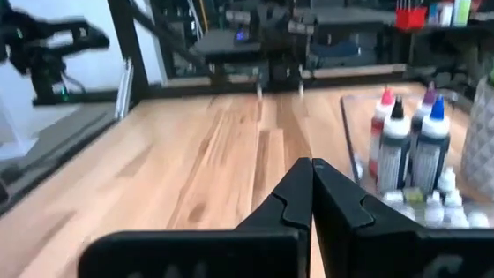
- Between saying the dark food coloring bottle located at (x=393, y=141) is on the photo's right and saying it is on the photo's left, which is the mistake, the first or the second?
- the second
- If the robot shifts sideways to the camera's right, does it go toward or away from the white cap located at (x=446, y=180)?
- toward
